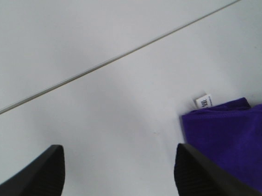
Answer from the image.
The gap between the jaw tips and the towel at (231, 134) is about 26.9 centimeters.
